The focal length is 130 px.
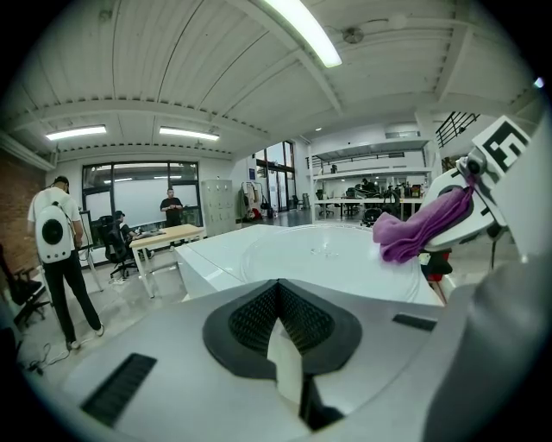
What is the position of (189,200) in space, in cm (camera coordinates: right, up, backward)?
(-284.6, 53.1, -377.8)

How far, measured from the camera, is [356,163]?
6.20 m

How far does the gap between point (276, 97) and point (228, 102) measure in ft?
2.79

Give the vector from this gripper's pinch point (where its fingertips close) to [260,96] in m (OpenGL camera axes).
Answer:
(-0.291, 2.140, -1.649)

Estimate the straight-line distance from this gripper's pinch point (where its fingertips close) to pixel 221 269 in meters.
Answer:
0.11

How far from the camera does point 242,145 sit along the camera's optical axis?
12.678 feet

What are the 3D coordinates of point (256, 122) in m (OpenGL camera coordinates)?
(-0.460, 2.199, -2.610)

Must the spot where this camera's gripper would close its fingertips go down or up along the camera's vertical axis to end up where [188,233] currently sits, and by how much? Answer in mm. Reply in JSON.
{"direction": "down", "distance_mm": 184}

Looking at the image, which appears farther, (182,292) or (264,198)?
(264,198)

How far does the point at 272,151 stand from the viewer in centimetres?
511.2

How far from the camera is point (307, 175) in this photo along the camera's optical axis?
5.57 metres

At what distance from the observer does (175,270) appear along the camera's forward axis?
6.722 ft

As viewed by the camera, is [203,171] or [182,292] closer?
[182,292]

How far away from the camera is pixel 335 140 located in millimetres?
5257

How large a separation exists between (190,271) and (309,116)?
339.1 cm

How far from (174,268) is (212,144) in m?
3.51

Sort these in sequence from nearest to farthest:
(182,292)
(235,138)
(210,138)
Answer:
(182,292), (210,138), (235,138)

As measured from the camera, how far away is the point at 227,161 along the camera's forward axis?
4433 millimetres

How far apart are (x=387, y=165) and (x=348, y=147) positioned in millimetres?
6146

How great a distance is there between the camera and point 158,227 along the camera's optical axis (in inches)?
121.32

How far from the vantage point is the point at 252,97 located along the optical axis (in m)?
1.75

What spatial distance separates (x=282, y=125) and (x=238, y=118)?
43.24 inches

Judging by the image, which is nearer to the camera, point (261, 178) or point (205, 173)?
point (205, 173)

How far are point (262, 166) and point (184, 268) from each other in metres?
5.65

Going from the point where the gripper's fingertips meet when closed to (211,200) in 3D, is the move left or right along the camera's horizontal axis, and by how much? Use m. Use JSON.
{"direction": "left", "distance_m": 1.915}

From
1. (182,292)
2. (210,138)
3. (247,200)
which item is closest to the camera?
(182,292)

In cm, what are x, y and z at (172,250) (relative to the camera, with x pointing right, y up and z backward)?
(-283.0, -92.7, -295.3)
